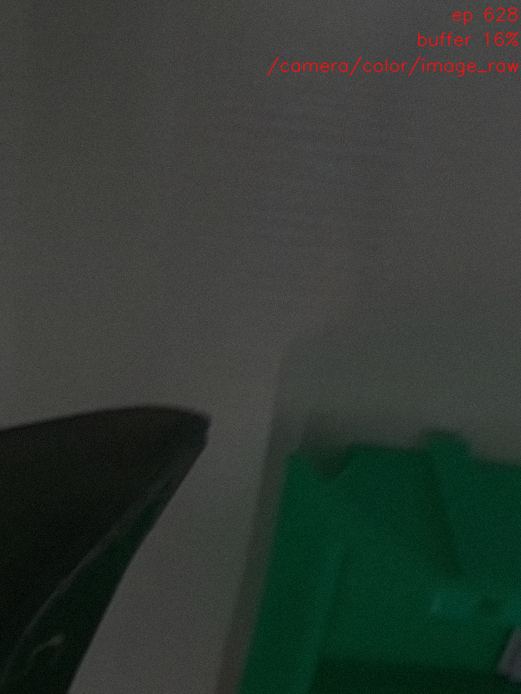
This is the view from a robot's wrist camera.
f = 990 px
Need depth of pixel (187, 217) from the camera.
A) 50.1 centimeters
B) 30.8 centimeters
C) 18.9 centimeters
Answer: B)
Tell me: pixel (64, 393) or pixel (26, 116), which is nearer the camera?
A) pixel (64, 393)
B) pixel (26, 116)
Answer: B)
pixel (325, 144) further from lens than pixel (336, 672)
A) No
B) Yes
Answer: A)
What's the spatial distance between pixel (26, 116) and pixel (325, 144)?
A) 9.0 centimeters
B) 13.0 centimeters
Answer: A)
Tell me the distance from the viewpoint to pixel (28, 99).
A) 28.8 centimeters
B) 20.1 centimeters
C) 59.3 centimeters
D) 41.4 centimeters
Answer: A)
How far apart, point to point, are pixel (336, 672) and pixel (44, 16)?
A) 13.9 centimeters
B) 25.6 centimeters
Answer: B)
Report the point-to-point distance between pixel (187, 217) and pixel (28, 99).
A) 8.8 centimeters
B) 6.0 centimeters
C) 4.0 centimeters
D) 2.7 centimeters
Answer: B)
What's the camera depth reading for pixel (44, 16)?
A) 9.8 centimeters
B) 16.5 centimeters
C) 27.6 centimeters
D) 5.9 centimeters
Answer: C)
